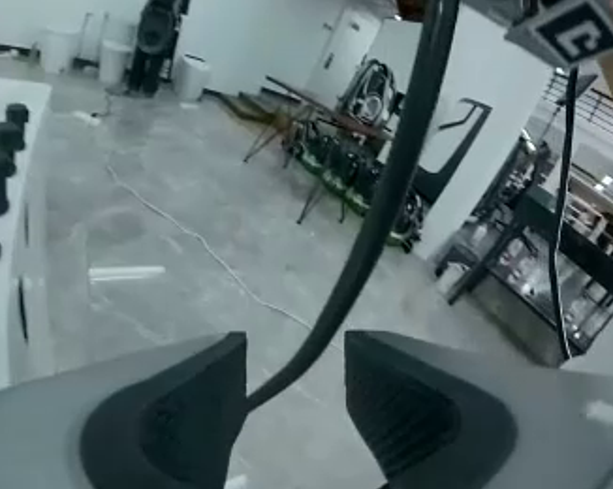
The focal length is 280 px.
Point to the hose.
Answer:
[384,190]

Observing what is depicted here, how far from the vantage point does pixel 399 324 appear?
152.7 cm

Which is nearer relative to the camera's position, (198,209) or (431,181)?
(198,209)

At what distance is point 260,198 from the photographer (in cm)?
190.9

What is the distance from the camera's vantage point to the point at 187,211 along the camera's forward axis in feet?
4.689

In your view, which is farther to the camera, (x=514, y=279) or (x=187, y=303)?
(x=514, y=279)

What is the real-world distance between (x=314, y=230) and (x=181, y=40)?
329.7cm

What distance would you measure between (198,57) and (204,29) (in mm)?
407

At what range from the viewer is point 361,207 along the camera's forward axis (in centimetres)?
239.5

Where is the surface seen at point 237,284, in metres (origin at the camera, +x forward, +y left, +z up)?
(1.212, 0.295, -0.180)

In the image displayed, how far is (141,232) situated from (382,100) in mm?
1522

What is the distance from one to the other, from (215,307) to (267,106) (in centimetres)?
373.0

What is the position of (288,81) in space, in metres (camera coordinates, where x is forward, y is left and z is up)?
(4.317, 0.283, 2.776)

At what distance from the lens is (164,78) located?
3205mm

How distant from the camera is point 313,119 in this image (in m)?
3.053

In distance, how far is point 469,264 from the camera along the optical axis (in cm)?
197.9

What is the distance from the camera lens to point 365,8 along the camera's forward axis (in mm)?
3986

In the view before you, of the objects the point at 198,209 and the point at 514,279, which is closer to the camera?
the point at 198,209
